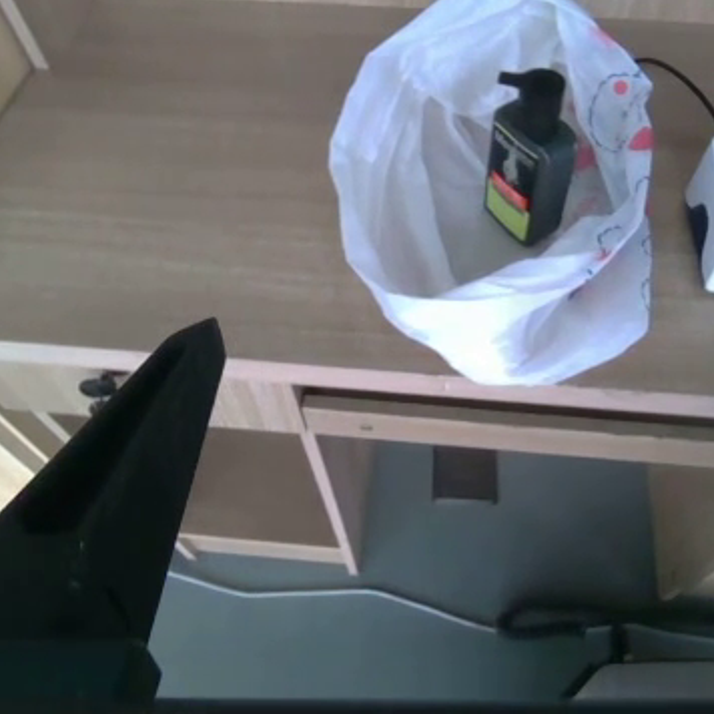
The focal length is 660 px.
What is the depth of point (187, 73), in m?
0.624
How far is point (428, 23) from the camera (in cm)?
50.1
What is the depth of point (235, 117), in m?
0.590
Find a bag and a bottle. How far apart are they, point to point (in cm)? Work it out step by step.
Bag: pixel (526, 313), depth ~ 41.1 cm
Bottle: pixel (536, 141), depth ~ 43.7 cm
Offset in the image plane ~ 11.7 cm
Depth offset = 43.7 - 41.1 = 2.6 cm
Total distance = sqrt(offset in the image plane**2 + depth offset**2) = sqrt(11.7**2 + 2.6**2) = 12.0 cm
